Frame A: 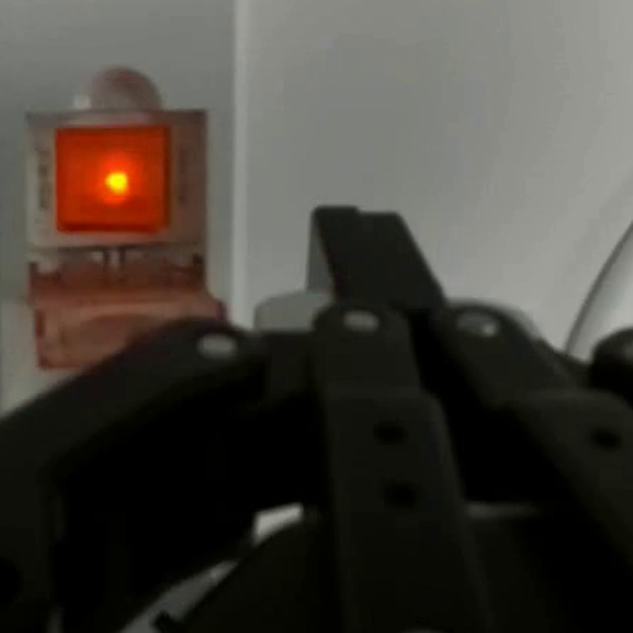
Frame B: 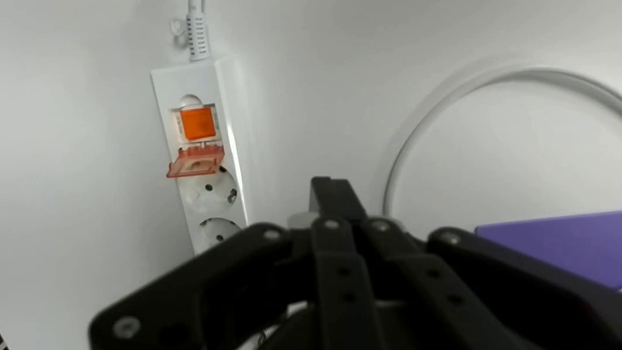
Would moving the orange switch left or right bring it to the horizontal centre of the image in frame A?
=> Right
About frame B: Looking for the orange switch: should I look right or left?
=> Left
